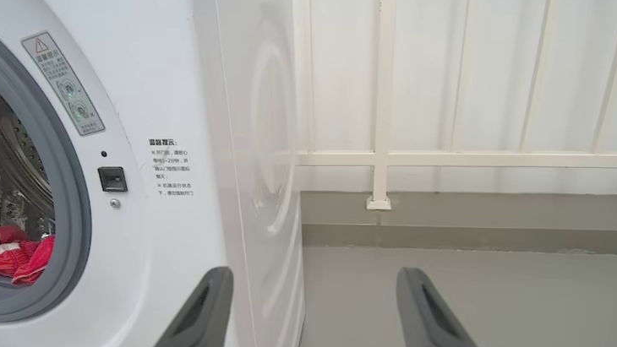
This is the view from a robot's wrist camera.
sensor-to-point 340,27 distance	41.9in
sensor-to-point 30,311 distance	16.1in
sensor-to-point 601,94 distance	44.0in
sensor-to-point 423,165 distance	43.0in
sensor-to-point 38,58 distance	12.6in
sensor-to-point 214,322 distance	3.1in
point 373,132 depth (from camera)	44.8in
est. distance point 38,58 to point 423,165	36.5in
